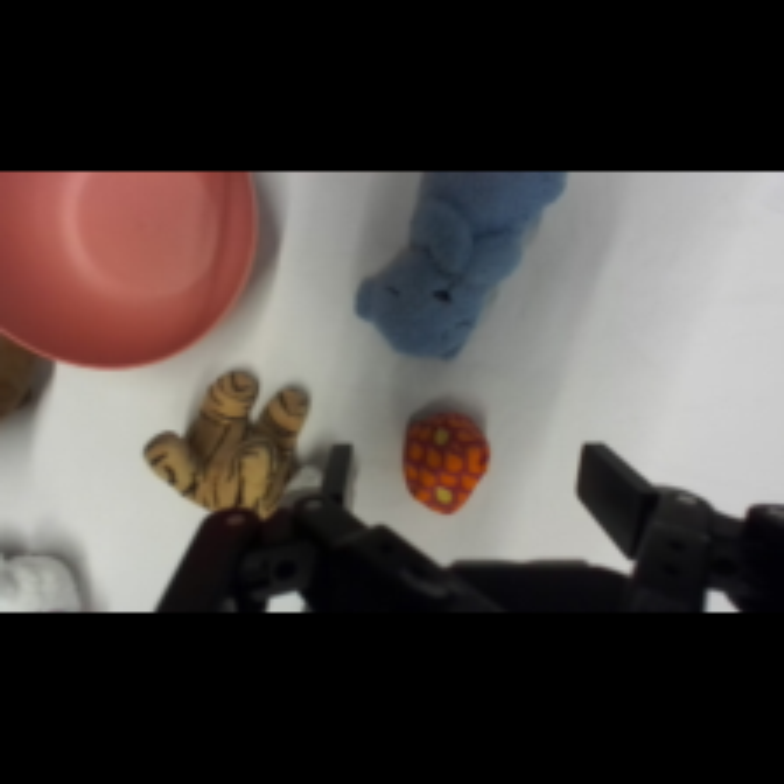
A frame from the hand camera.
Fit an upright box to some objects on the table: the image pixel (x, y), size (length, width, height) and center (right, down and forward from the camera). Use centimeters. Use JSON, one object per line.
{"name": "blue plush toy", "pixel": [470, 229], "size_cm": [13.4, 7.4, 6.6], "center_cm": [3.7, -8.8, 26.7]}
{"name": "orange patterned ball", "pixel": [446, 456], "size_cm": [6.3, 4.9, 5.8], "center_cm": [3.2, 4.4, 30.0]}

